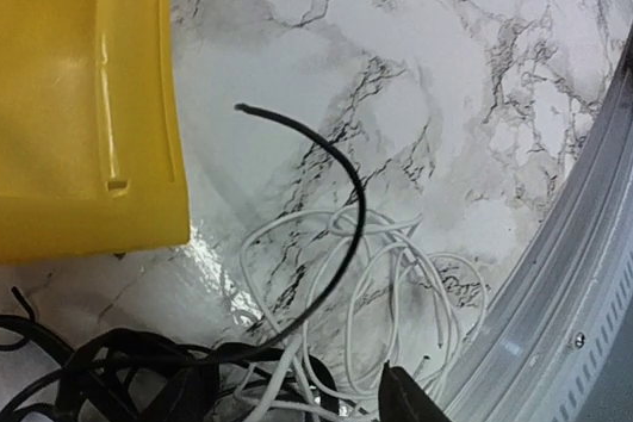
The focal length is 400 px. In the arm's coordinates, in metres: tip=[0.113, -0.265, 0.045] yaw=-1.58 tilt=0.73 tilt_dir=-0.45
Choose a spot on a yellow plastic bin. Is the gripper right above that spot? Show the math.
Yellow plastic bin: at (39, 150)
Where the gripper would land: (258, 363)
Gap right in the picture: about -0.073 m
Gap up in the picture: about 0.067 m
Picture right, in the arm's axes = (cos(yaw), sin(yaw)) = (cos(-1.58), sin(-1.58)) = (-0.009, -1.000)
Picture up, in the arm's axes = (-sin(yaw), cos(yaw)) = (1.000, -0.009)
Move = gap right * picture right + gap up * picture up = -0.073 * (-0.009, -1.000) + 0.067 * (1.000, -0.009) = (0.068, 0.072) m
Goal = tip + move = (0.113, -0.265) + (0.068, 0.072) = (0.181, -0.193) m
Length of the move = sqrt(0.068^2 + 0.072^2) = 0.099 m
Lined up (within 0.02 m)? 0.099 >= 0.02, so no
